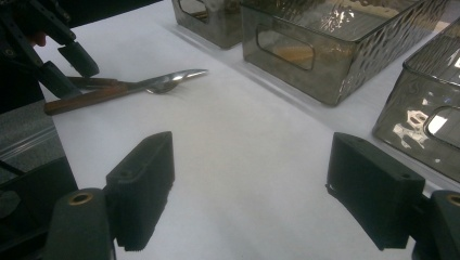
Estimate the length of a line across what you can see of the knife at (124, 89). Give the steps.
Actual size: about 20.1 cm
Endpoints: (45, 105), (204, 73)
Size in pixels = sqrt((204 - 45)^2 + (105 - 73)^2) = 162 px
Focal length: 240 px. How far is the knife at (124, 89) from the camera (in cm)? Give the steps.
Depth = focal length * actual size / size in pixels = 240 * 20.1 / 162 = 29.8 cm
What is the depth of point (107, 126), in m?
0.265
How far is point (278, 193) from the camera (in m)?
0.195
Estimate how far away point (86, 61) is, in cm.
27.9
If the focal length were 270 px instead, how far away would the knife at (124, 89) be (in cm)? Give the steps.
Depth = focal length * actual size / size in pixels = 270 * 20.1 / 162 = 33.5 cm
